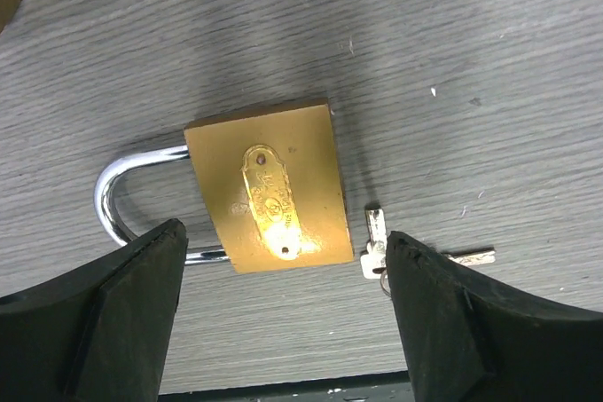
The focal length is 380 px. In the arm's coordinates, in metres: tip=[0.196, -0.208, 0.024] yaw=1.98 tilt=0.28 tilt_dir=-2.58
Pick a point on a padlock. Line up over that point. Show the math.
Padlock: pixel (262, 153)
Where the gripper would land: (287, 237)
Error right in the picture ≈ -0.008 m
Error up in the picture ≈ 0.037 m
Picture right, in the arm's axes = (cos(yaw), sin(yaw)) = (cos(1.98), sin(1.98)) = (-0.398, 0.917)
Picture up, in the arm's axes = (-sin(yaw), cos(yaw)) = (-0.917, -0.398)
Move = error right * picture right + error up * picture up = -0.008 * (-0.398, 0.917) + 0.037 * (-0.917, -0.398) = (-0.031, -0.022) m
Target = tip + move = (0.196, -0.208) + (-0.031, -0.022) = (0.165, -0.230) m
Distance to move = sqrt((-0.031)^2 + (-0.022)^2) = 0.038 m
Lined up before the move (within 0.02 m)? 0.038 >= 0.02, so no
